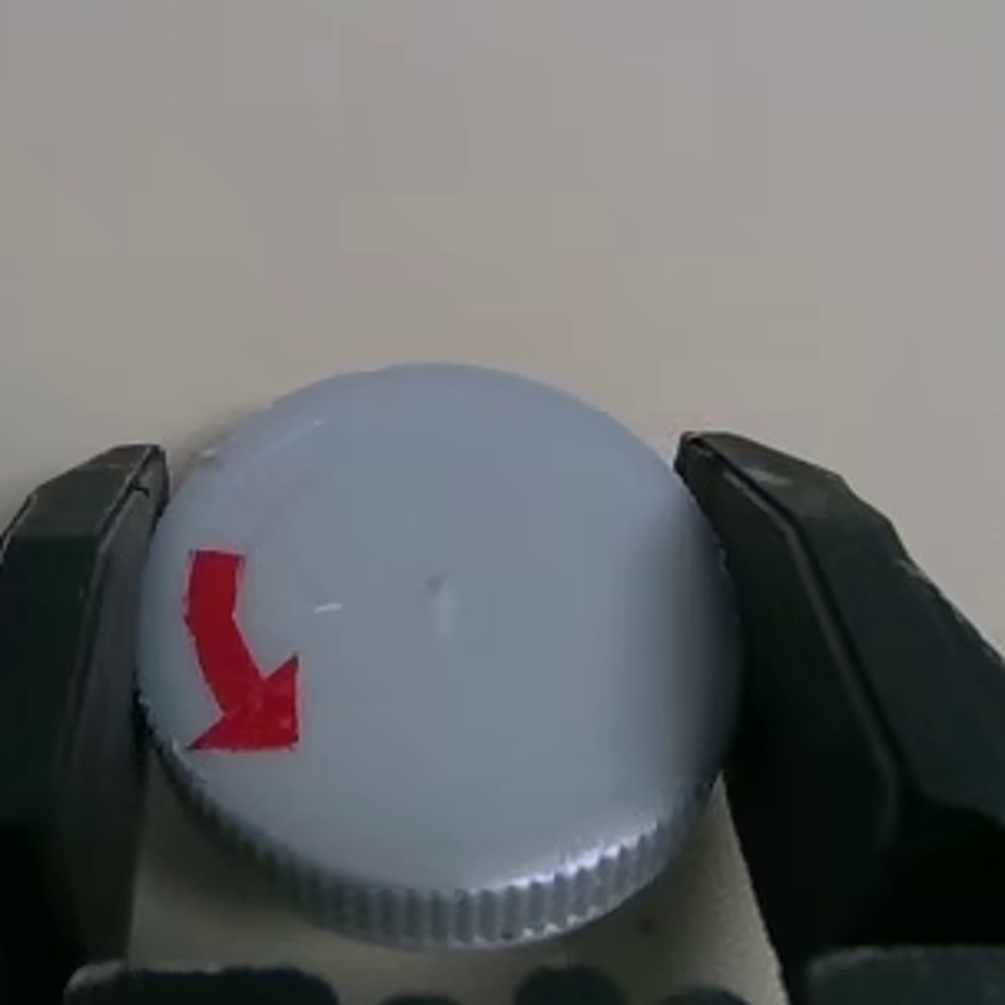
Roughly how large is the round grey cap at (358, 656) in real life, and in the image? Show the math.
Real size ≈ 4.6 cm
Endpoints: (140, 656), (734, 656)
Apparent size = 734 - 140 = 594 px
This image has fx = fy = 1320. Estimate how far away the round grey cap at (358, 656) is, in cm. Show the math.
Distance = focal length · real size / apparent size = 1320 · 4.6 / 594 = 10.2 cm
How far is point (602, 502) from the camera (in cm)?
10.8
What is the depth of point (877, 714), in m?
0.082
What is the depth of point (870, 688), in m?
0.084
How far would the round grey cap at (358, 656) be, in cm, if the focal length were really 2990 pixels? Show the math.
Distance = focal length · real size / apparent size = 2990 · 4.6 / 594 = 23.2 cm
